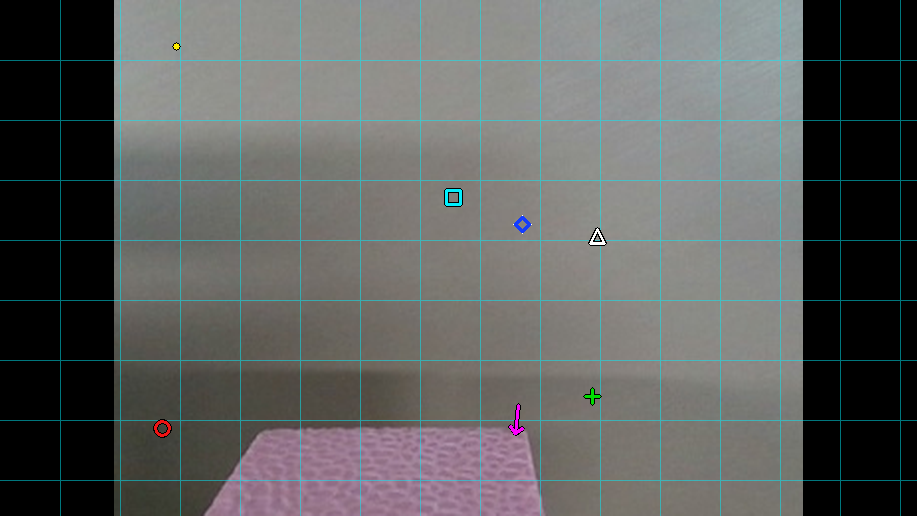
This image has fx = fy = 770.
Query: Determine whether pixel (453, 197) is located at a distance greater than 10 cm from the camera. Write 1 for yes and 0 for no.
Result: 1
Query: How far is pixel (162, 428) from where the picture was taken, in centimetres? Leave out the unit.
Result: 24.0
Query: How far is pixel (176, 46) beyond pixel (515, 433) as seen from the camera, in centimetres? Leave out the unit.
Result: 6.5
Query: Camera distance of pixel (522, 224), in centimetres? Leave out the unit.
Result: 22.4
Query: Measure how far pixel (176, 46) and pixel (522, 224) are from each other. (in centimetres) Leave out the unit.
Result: 11.0
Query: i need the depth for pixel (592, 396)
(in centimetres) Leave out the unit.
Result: 23.2
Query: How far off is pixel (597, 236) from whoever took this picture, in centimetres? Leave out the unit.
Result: 22.4
